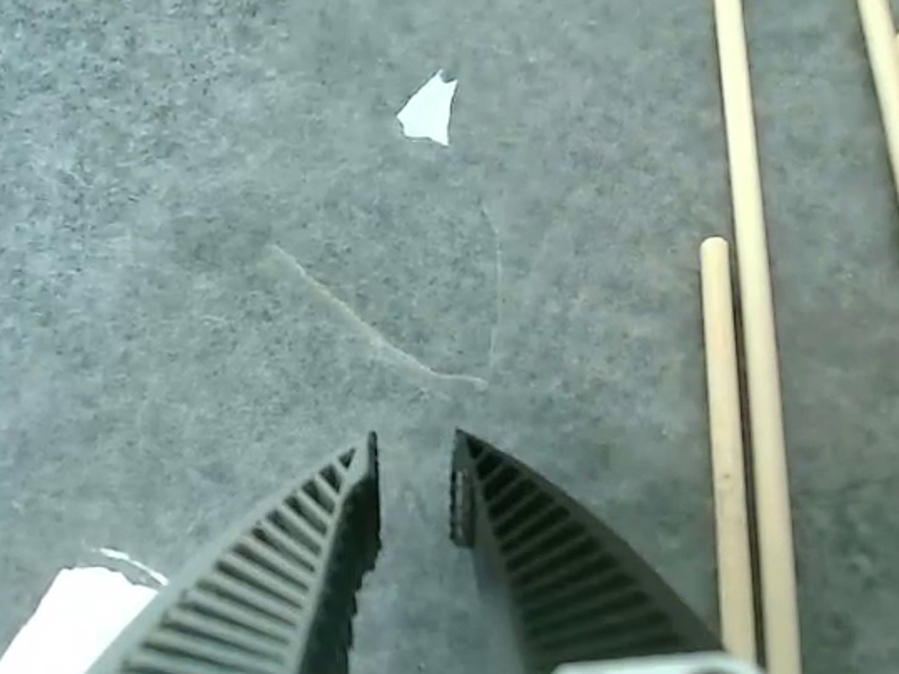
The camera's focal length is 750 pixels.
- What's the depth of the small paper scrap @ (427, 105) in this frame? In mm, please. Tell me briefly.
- Depth: 179 mm.
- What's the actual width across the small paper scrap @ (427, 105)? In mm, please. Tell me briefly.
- About 11 mm across.
